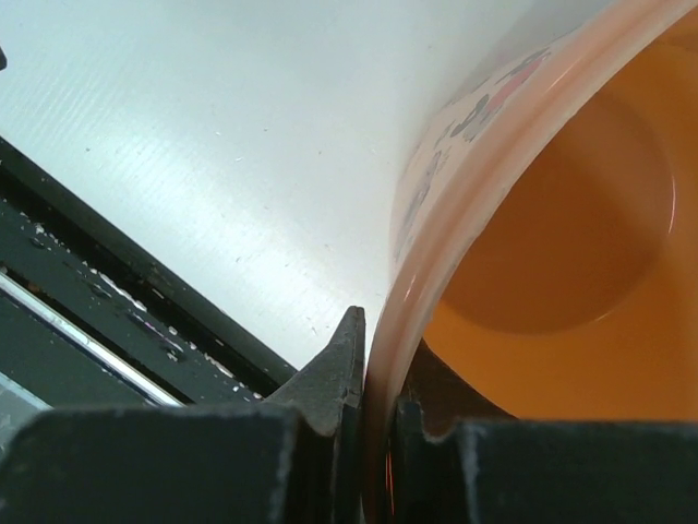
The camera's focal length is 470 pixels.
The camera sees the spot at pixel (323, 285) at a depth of 34.4 cm.
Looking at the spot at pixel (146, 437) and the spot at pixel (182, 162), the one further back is the spot at pixel (182, 162).
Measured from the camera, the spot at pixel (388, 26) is 28.5 cm away.
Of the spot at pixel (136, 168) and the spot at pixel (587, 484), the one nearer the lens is the spot at pixel (587, 484).
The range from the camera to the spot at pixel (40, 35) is 29.9 cm.
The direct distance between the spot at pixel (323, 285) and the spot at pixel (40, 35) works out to 23.4 cm.
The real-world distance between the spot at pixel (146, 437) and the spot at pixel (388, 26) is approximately 29.8 cm.
